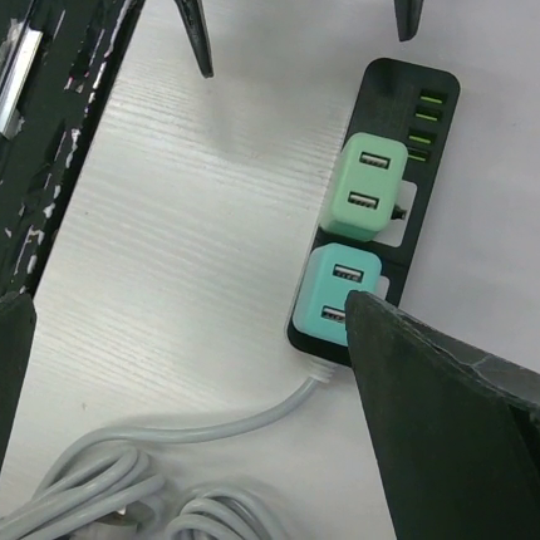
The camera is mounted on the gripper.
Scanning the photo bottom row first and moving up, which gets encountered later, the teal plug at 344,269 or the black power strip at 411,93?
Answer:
the black power strip
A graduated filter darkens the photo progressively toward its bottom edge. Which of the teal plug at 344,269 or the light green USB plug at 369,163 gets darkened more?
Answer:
the teal plug
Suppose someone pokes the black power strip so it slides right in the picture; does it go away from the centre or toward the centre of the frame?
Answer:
away from the centre
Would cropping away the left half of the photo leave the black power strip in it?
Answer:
yes
